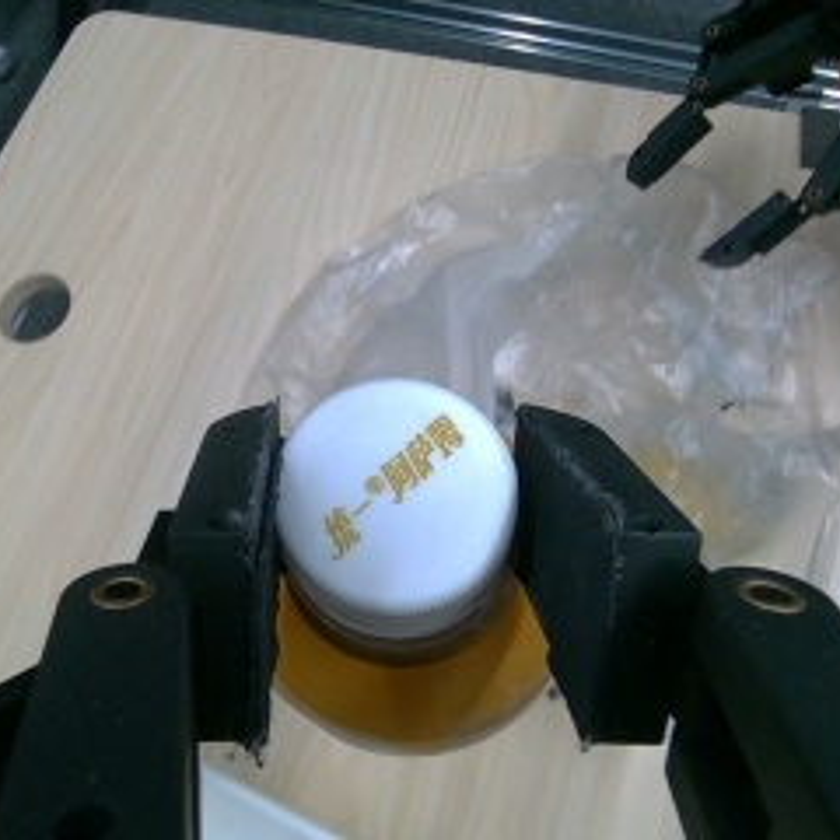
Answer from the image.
the white cap at (397, 509) span across: 2.8 centimeters
the white cap at (397, 509) depth value: 9.2 centimeters
